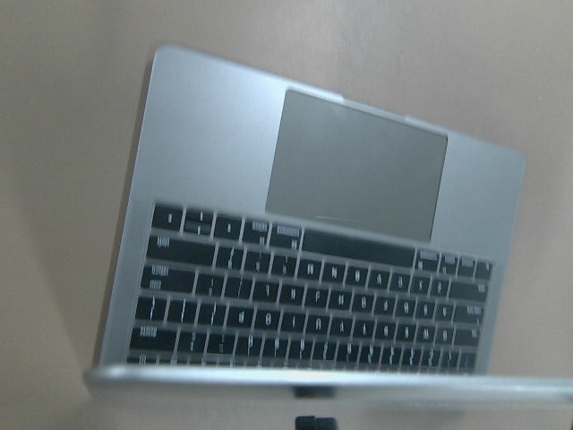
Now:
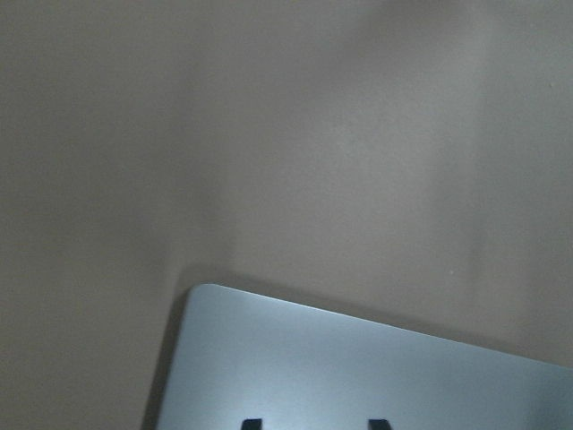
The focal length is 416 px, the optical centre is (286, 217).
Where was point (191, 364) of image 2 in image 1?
[165, 122]
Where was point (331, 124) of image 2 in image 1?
out of view
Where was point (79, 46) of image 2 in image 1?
out of view
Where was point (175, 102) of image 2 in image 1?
out of view
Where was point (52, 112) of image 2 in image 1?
out of view
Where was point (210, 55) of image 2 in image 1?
out of view
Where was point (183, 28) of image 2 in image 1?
out of view
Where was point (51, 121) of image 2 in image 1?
out of view
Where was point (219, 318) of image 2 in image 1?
[187, 84]
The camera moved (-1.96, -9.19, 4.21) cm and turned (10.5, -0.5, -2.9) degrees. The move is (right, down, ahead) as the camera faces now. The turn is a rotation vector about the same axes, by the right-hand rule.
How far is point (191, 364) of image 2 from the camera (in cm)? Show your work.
Same point in image 1: (165, 122)
Lens distortion: small
With the camera's turn undone = (165, 122) rotated by (-10.5, 0.5, 2.9) degrees = (175, 194)
Parallax in y = 194 − 364 = -170 px
Pixels from centre = 194 − 217 = -23 px
Depth = (focal length × move down − pixels from centre × move ahead) ÷ parallax = (416 × (-9.19) − (-23) × 4.21) ÷ (-170) = (-3823.04 − (-96.83)) ÷ (-170) = -3726.21 ÷ (-170) = 21.9 cm
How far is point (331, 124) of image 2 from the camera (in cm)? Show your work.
Same point in image 1: out of view, so can't triangulate
Depth ≈ 26.8 cm
